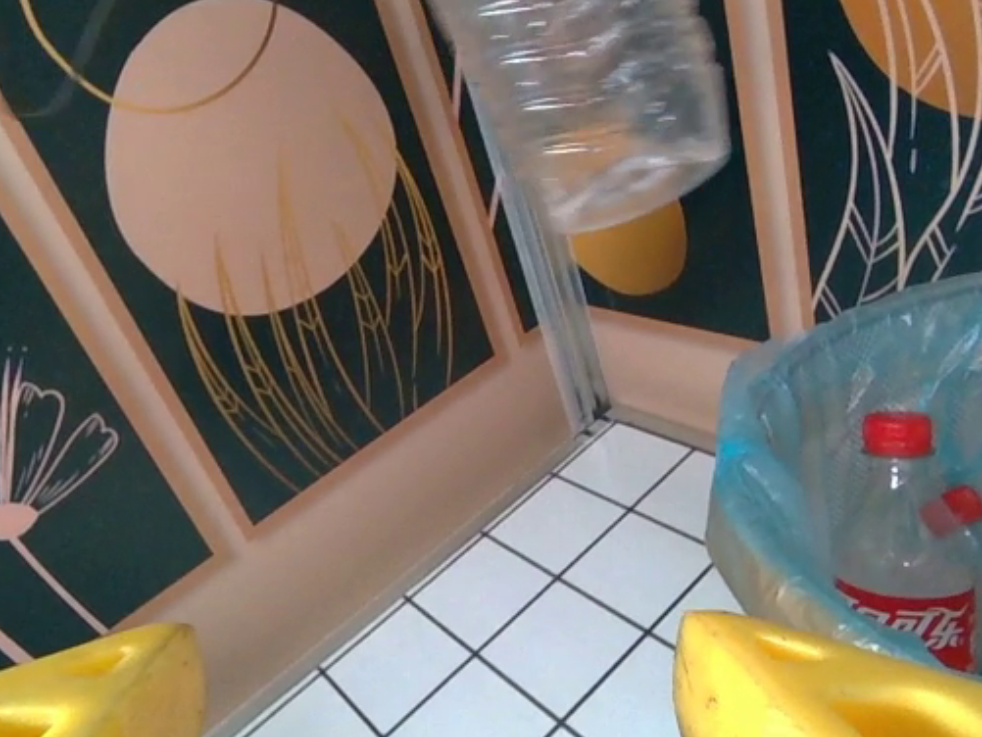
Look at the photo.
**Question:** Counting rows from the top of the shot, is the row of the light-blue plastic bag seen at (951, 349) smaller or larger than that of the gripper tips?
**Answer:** smaller

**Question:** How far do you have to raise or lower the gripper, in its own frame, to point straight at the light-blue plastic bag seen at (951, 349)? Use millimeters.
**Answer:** down 86

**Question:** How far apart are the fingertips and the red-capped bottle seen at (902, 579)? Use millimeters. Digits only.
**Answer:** 378

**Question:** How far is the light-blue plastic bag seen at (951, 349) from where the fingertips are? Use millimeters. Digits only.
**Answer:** 390

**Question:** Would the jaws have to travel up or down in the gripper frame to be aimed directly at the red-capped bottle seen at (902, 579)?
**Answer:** down

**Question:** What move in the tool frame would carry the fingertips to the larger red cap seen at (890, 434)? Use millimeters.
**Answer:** right 230; down 123; forward 258

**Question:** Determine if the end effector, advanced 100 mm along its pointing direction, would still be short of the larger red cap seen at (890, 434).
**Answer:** yes

